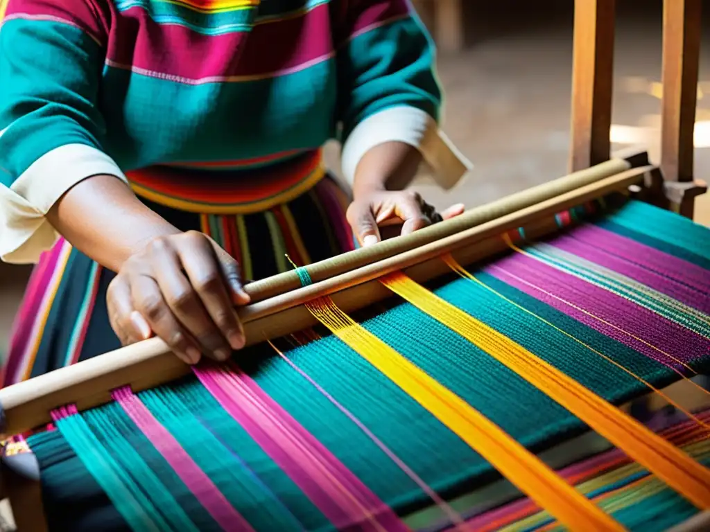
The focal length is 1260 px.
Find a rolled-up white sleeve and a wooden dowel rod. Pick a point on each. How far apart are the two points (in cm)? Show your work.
Rolled-up white sleeve: at (409, 134), depth: about 120.0 cm
Wooden dowel rod: at (439, 231), depth: about 106.0 cm
Offset across the image: about 9.8 cm
Depth offset = 120.0 - 106.0 = 14.0 cm
Distance = sqrt(offset across the image^2 + depth offset^2) = sqrt(9.8^2 + 14.0^2) = 17.1 cm
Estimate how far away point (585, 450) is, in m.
0.886
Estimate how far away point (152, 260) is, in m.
0.917
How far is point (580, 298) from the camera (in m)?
1.040
